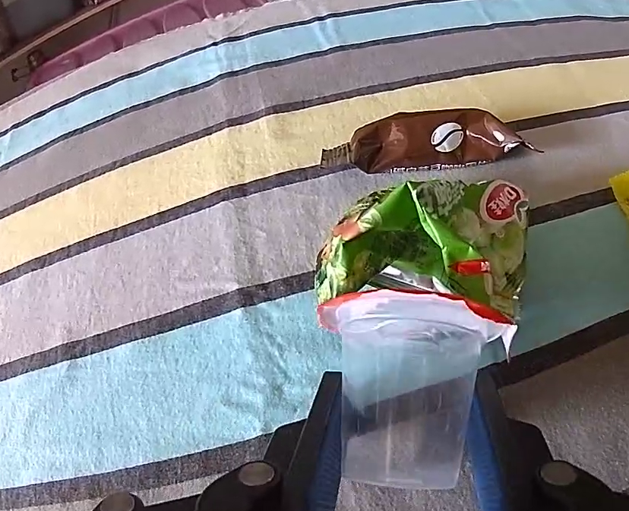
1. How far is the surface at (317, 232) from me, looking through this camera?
169 millimetres
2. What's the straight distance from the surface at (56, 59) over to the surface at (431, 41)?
955 millimetres
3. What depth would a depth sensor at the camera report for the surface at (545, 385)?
119 millimetres
